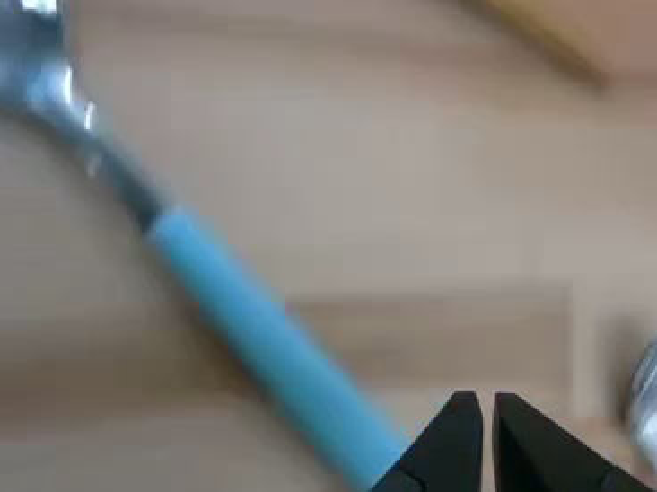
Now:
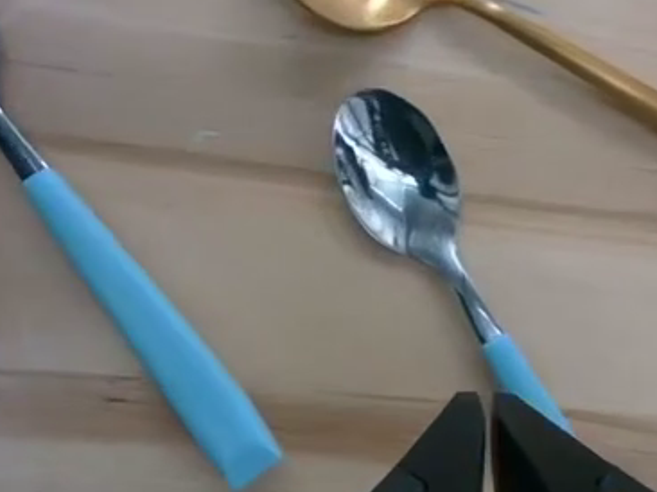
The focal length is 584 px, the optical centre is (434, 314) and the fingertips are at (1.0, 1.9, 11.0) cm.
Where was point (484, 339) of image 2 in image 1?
[149, 227]
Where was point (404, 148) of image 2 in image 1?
out of view
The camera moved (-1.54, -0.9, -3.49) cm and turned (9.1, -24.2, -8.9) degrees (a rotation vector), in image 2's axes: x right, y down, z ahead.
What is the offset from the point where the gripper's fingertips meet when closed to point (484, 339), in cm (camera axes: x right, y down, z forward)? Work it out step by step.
Same point in image 1: (149, 227)
Lens distortion: small
Without the rotation = (149, 227) rotated by (-9.1, 24.2, 8.9) degrees = (425, 305)
Shift in x = 425 - 484 = -59 px
Pixels from centre = 425 - 434 = -9 px
Depth = (focal length * move right - pixels from centre * move ahead) / shift = (584 * (-1.54) - (-9) * (-3.49)) / (-59) = (-899.36 - 31.41) / (-59) = -930.77 / (-59) = 15.8 cm
Right of the camera = (x - centre x) * depth / focal length = (484 - 434) * 15.8 / 584 = 1.4 cm
Down from the camera = (y - centre y) * depth / focal length = (339 - 314) * 15.8 / 584 = 0.7 cm
From the fingertips = (right, down, depth) - fingertips = (1.4, 0.7, 15.8) - (1.0, 1.9, 11.0) = (0.4, -1.2, 4.8) cm
Would the fingertips close on that exact spot? no
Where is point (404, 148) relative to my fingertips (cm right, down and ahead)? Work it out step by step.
Same point in image 1: out of view, so can't triangulate
Depth ~ 14.6 cm
Right of the camera = (x - centre x) * depth / focal length = (404 - 434) * 14.6 / 584 = -0.8 cm
Down from the camera = (y - centre y) * depth / focal length = (148 - 314) * 14.6 / 584 = -4.1 cm
From the fingertips = (right, down, depth) - fingertips = (-0.8, -4.1, 14.6) - (1.0, 1.9, 11.0) = (-1.8, -6.0, 3.6) cm
Would the fingertips close on that exact spot? no
